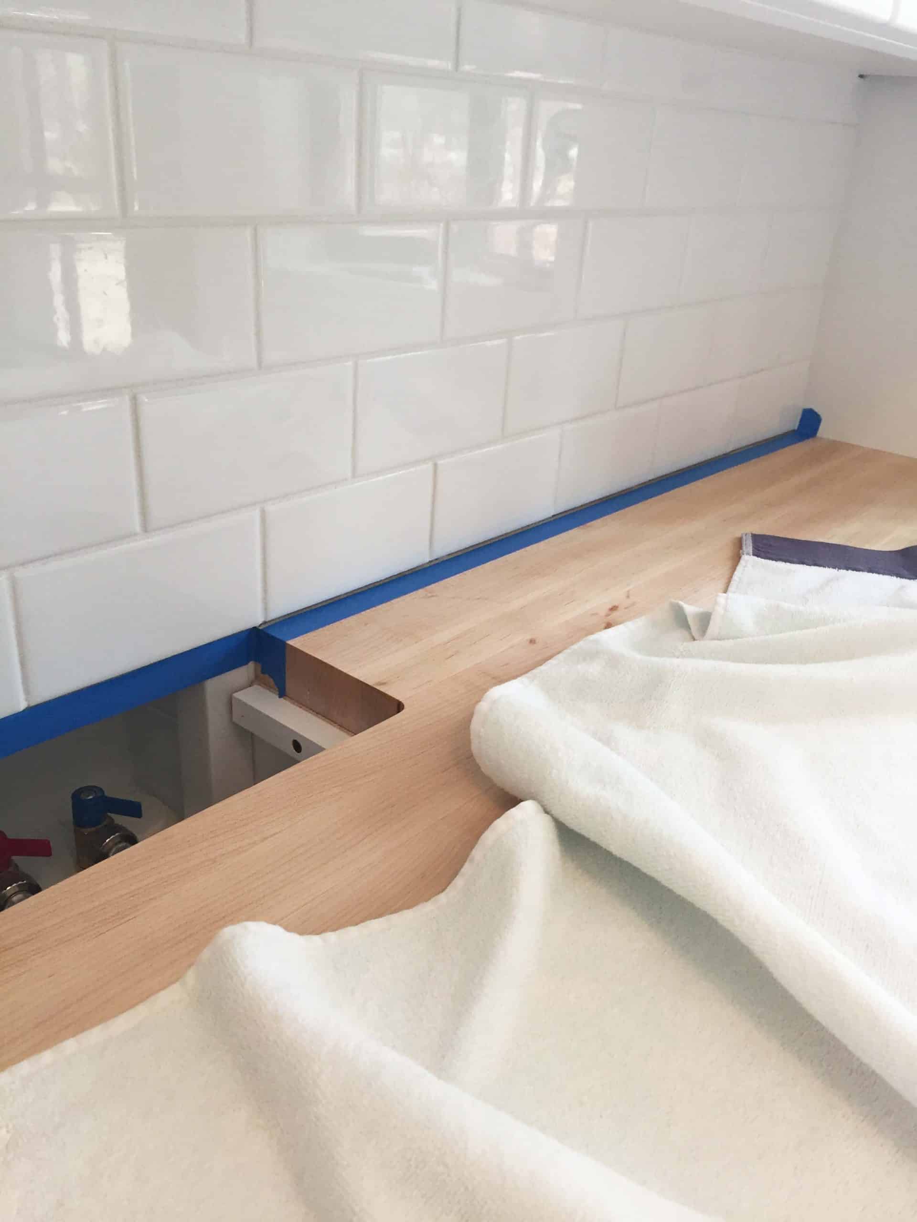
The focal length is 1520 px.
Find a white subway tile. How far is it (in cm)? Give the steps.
Position in the image: (136, 603)
Edge pixels: (23, 647), (256, 556)
Size in the image = √((256 - 23)² + (647 - 556)²) = 250 px
Actual size ≈ 13.7 cm
Distance = focal length · actual size / size in the image = 1520 · 13.7 / 250 = 83.3 cm
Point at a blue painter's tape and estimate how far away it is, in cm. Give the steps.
Position in the image: (504, 549)
Edge pixels: (254, 647), (817, 422)
Size in the image = √((817 - 254)² + (647 - 422)²) = 606 px
Actual size ≈ 41.3 cm
Distance = focal length · actual size / size in the image = 1520 · 41.3 / 606 = 103.6 cm
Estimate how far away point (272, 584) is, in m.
0.912
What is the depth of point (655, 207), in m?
1.106
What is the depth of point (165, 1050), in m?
0.610
